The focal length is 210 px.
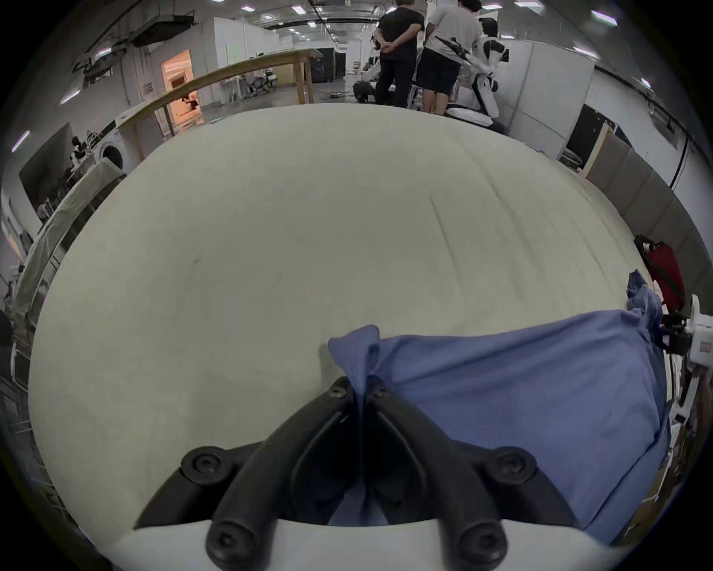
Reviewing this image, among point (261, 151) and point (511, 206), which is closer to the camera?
point (511, 206)

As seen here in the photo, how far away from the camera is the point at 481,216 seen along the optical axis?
0.201 meters

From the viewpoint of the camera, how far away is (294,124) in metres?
0.379

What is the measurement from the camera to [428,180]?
236mm

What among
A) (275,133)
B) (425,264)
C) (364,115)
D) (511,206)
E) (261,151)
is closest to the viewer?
(425,264)

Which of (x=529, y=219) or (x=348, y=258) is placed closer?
(x=348, y=258)

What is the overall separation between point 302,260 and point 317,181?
0.120 m

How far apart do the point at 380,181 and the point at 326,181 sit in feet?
0.202

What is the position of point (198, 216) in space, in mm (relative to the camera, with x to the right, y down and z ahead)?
(-183, -80, 192)

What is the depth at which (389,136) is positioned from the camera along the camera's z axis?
331 millimetres

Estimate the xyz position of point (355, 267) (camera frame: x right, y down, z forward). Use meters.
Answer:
(-0.001, -0.014, 0.157)

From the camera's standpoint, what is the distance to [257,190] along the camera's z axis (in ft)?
0.703

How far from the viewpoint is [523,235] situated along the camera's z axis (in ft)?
0.630

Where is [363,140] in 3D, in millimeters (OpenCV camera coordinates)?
(12, -249, 308)

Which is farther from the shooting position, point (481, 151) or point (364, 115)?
point (364, 115)

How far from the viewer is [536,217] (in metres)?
0.219

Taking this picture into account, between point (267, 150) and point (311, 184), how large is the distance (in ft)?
0.544

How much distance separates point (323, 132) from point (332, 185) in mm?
221

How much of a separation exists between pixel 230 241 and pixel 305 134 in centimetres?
29.5

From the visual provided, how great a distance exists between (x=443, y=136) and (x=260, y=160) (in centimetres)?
38.3

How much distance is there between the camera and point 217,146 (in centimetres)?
33.4

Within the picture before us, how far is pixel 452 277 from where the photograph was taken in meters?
0.157

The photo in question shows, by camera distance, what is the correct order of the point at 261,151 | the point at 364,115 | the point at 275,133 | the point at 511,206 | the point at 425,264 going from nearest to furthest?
the point at 425,264, the point at 511,206, the point at 261,151, the point at 275,133, the point at 364,115
